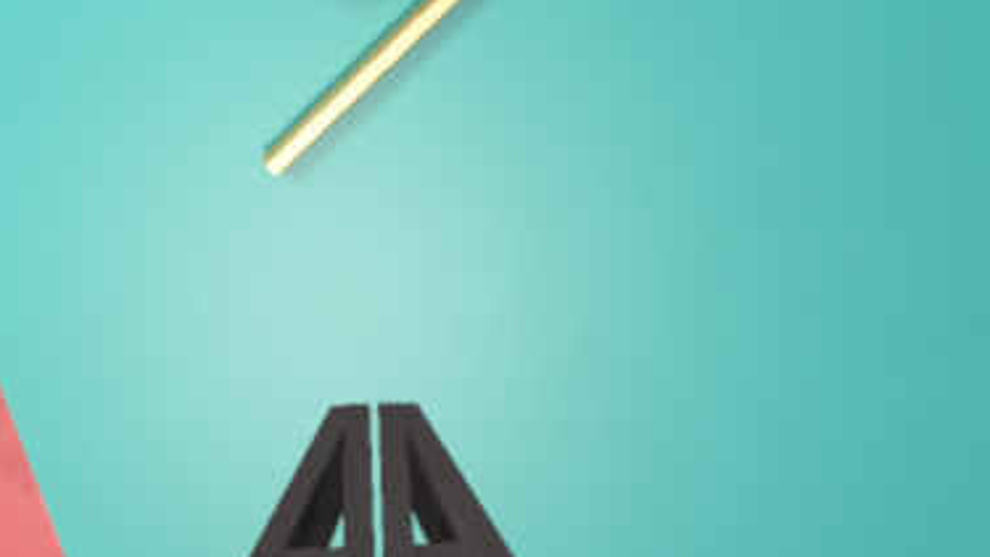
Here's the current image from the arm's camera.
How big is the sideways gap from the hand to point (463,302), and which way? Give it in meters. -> Right 0.027 meters.
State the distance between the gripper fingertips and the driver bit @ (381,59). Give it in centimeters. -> 20.8 centimeters.
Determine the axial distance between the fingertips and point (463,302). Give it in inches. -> 8.6 inches.
